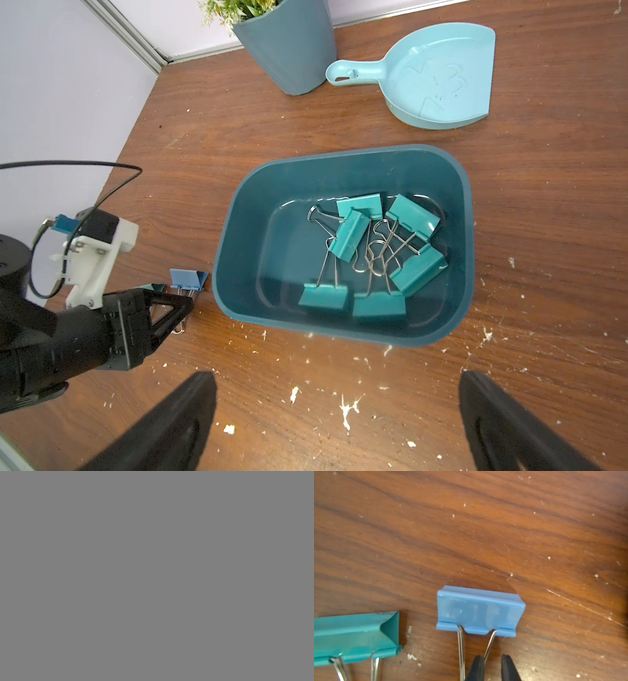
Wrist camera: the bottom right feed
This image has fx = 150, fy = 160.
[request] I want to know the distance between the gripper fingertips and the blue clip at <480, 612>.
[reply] Looks like 0.028 m.
